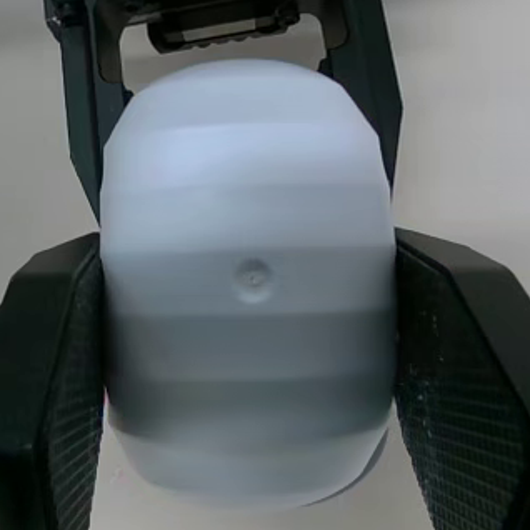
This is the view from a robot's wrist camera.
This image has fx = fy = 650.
- the white soap bar @ (249, 237) aperture needed: 3.8 cm
- the white soap bar @ (249, 237) length estimate: 6.2 cm
